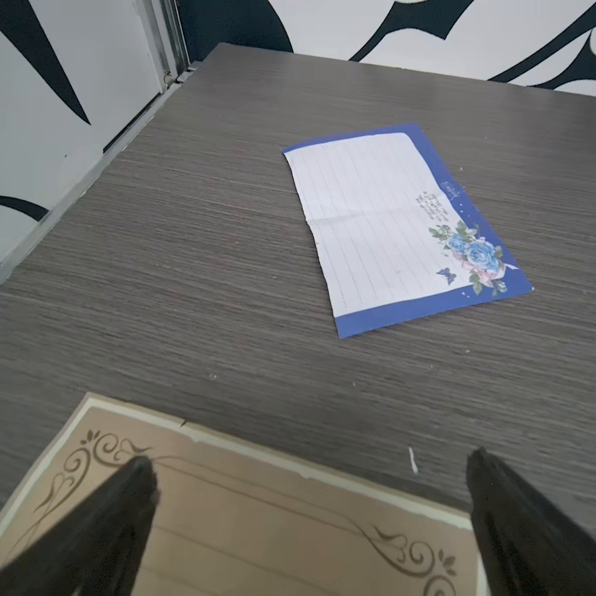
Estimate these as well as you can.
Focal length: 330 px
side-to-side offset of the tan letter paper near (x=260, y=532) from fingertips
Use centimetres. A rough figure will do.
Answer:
Left: 2 centimetres.
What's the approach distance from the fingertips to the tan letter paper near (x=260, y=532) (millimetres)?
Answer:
9 millimetres.
